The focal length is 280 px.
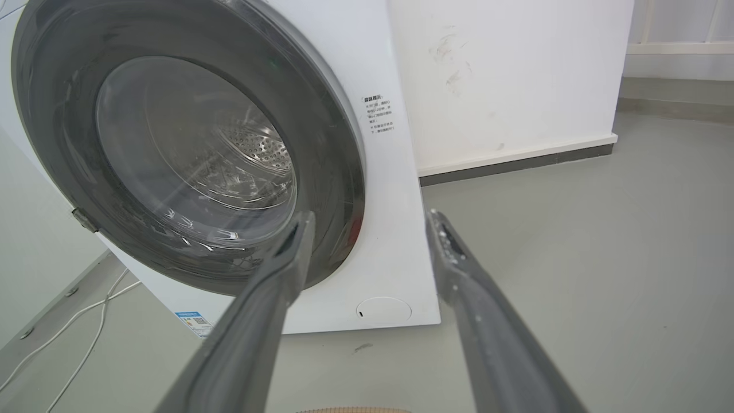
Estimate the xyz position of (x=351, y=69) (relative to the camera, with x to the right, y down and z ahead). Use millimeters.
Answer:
(-16, -153, 323)

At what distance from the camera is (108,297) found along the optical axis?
1.05 metres

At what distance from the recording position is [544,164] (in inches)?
39.46

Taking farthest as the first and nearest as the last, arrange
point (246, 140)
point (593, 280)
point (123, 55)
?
1. point (593, 280)
2. point (246, 140)
3. point (123, 55)

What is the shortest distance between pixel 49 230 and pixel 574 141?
6.268 ft

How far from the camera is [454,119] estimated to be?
0.95 metres

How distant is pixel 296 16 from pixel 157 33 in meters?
0.15

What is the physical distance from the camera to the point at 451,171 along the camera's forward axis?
106.6cm

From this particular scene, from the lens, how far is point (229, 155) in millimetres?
471

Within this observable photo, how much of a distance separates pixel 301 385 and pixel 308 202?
45.3 cm

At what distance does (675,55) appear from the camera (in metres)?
1.08

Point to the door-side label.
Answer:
(377, 115)

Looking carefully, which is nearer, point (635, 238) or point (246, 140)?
point (246, 140)

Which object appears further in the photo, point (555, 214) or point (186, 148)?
point (555, 214)

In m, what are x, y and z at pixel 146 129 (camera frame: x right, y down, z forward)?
(-0.347, -0.117, 0.440)

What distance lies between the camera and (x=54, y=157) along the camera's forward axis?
39.7 centimetres

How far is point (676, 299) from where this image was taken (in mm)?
537

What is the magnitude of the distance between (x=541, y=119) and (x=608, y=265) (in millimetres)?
495
